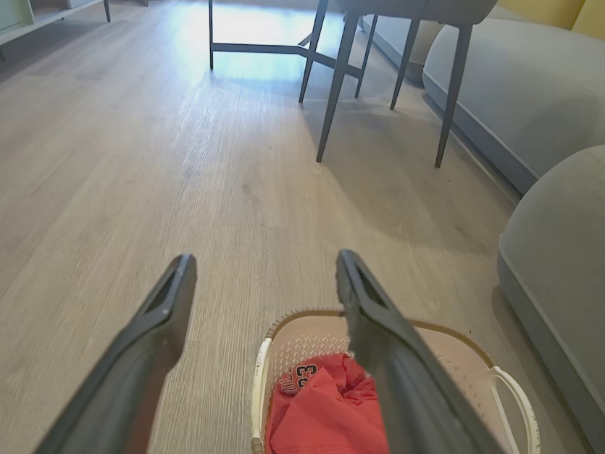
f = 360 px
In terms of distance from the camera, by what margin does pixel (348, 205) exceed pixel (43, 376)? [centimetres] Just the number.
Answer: 43.5
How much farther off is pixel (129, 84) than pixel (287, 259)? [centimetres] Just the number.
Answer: 61.4
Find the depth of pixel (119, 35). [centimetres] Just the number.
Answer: 189.5
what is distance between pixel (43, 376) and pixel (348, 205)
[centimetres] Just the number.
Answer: 73.7
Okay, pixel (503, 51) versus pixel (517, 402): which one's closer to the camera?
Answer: pixel (517, 402)
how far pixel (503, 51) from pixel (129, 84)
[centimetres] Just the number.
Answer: 137.3
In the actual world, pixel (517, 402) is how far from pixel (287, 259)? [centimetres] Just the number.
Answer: 46.8
